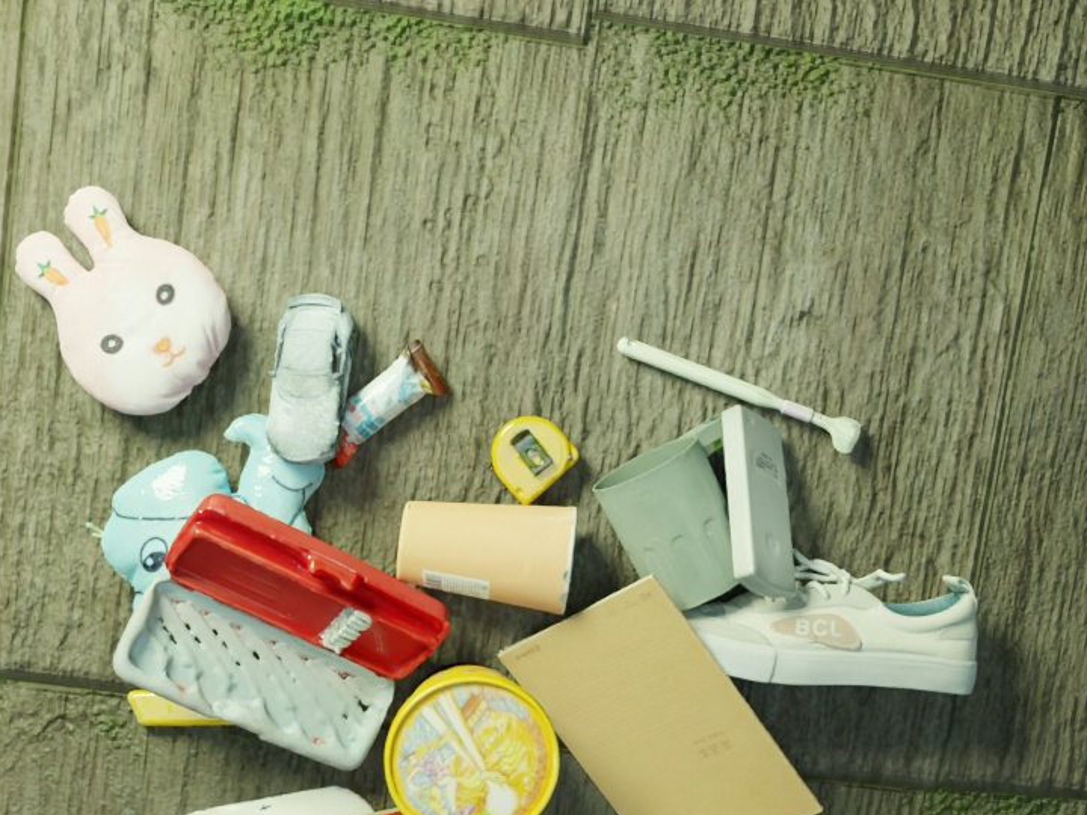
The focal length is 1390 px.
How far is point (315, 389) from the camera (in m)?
0.955
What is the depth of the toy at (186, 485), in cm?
99.0
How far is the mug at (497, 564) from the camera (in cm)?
99.3
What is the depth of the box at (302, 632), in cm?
97.7
